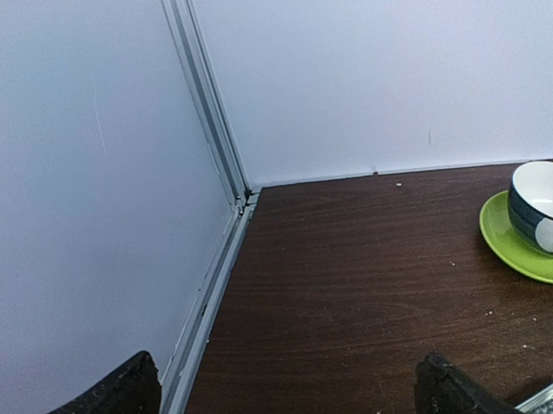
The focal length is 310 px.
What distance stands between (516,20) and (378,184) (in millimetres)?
327

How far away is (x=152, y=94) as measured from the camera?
32.3cm

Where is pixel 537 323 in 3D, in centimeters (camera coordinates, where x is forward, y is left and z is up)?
(18.7, -22.0, -9.8)

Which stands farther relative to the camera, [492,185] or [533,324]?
[492,185]

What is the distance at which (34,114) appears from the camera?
17.2cm

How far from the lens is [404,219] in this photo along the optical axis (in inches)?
13.62

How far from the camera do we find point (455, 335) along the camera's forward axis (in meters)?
0.210

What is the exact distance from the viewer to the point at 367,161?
1.530ft

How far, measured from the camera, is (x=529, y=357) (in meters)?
0.168

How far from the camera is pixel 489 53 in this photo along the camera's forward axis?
33.7 centimetres

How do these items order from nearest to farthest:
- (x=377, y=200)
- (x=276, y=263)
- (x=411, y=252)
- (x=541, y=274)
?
(x=541, y=274) < (x=411, y=252) < (x=276, y=263) < (x=377, y=200)

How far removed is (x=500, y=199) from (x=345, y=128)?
0.791 ft

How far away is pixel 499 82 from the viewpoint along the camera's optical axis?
13.90 inches

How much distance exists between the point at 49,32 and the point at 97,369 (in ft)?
0.882

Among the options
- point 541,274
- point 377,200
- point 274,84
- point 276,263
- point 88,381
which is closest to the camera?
point 88,381

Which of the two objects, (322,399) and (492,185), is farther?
(492,185)

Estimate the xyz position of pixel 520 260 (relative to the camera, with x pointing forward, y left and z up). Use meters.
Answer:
(0.233, -0.234, -0.050)

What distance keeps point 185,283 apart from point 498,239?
0.346 m

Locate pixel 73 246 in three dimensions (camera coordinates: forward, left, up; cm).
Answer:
(20.1, 15.3, -2.9)

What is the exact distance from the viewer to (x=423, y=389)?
0.083m

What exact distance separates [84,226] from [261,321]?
6.90 inches

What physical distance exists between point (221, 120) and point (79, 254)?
0.313 m

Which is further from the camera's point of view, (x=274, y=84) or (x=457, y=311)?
(x=274, y=84)
